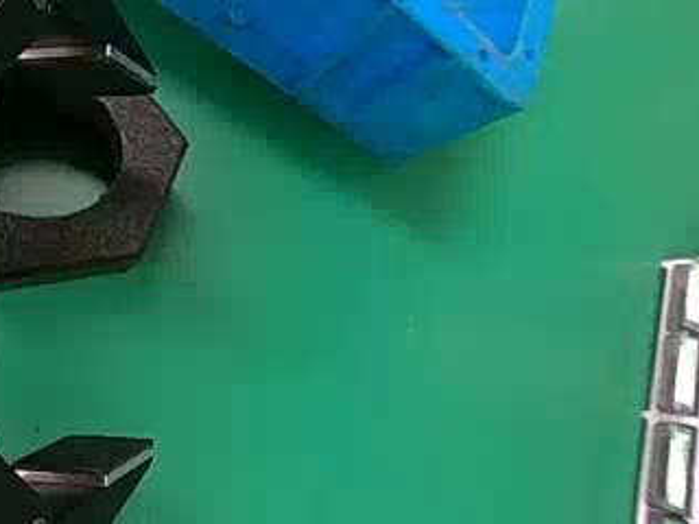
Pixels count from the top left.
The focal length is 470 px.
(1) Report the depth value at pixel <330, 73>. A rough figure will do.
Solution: 23 cm.
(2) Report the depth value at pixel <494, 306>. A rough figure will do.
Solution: 34 cm.
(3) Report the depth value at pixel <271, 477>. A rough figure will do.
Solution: 24 cm.
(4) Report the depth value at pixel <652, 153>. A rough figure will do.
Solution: 49 cm.
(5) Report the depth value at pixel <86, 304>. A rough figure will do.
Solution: 21 cm.
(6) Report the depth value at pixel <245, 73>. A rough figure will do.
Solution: 26 cm.
